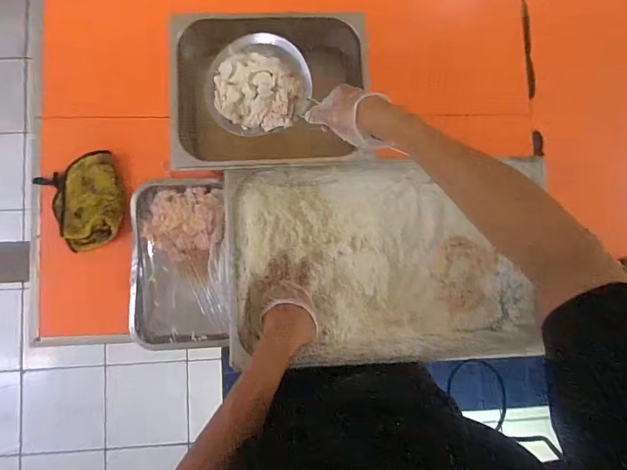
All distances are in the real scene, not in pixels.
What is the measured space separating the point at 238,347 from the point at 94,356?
121.5 centimetres

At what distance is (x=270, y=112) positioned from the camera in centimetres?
63.5

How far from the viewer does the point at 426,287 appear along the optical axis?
2.521 ft

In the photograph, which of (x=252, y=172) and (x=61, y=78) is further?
(x=61, y=78)

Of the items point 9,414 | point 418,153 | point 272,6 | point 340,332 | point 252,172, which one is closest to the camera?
point 418,153

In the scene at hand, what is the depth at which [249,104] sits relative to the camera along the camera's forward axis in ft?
2.064

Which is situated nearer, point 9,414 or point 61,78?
point 61,78

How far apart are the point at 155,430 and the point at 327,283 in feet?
3.931

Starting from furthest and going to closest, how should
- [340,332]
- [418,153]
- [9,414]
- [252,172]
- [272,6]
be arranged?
[9,414], [272,6], [340,332], [252,172], [418,153]

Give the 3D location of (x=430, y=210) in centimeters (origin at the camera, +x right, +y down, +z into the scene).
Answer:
(22.7, -4.9, 77.4)

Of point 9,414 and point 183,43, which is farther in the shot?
point 9,414

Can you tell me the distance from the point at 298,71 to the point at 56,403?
159.2 cm

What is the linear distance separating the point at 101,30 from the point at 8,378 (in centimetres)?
144.1

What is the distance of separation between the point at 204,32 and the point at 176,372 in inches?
50.92

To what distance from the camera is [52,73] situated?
73.7 centimetres

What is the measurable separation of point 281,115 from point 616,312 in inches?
19.70

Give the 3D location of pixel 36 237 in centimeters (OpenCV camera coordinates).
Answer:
(-51.6, 0.4, 74.7)

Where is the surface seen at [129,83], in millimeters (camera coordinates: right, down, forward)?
(-371, -306, 802)

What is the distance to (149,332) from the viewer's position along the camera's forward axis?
71.3 cm

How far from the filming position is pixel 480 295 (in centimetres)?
76.6

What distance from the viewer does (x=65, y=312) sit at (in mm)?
738

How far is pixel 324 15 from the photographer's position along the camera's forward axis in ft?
2.112

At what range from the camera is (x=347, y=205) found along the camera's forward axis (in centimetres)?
76.7
